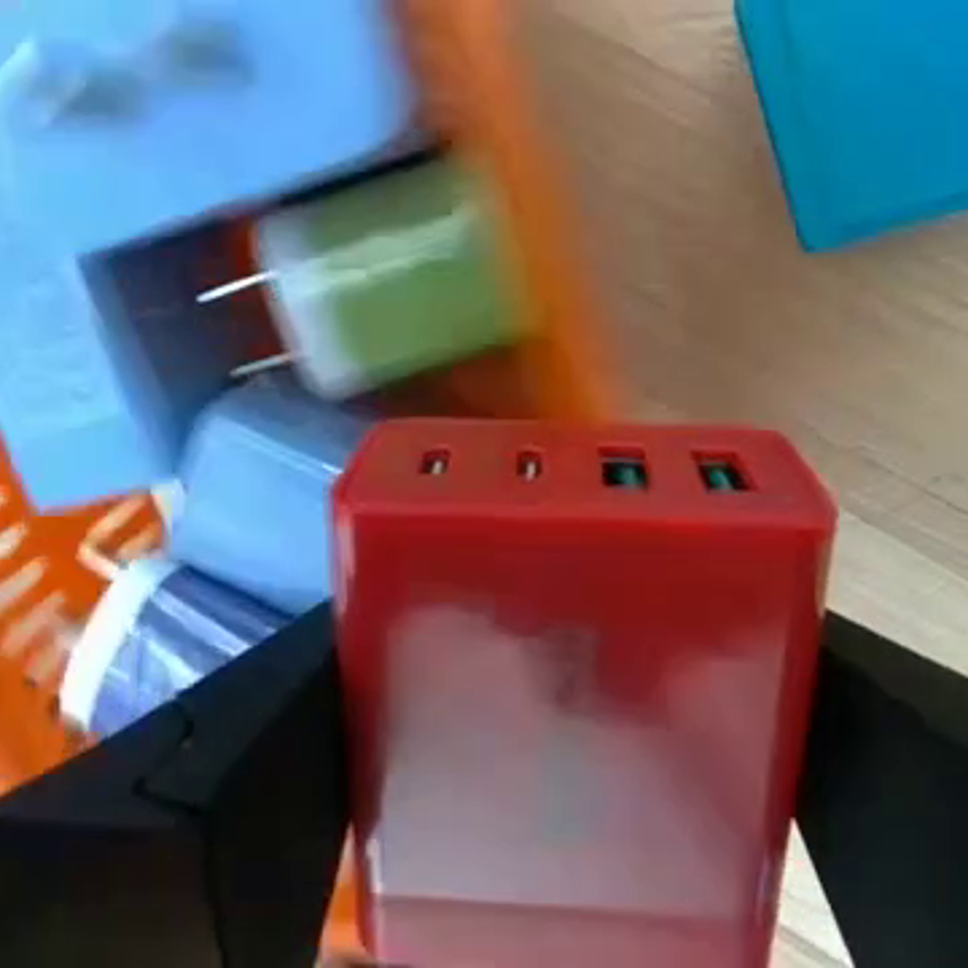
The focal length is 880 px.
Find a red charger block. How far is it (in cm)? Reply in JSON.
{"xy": [587, 563], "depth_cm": 7.7}
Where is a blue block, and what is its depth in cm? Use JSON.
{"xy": [945, 103], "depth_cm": 10.4}
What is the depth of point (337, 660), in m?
0.09
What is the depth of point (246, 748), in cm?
6.6
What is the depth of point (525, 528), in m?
0.08
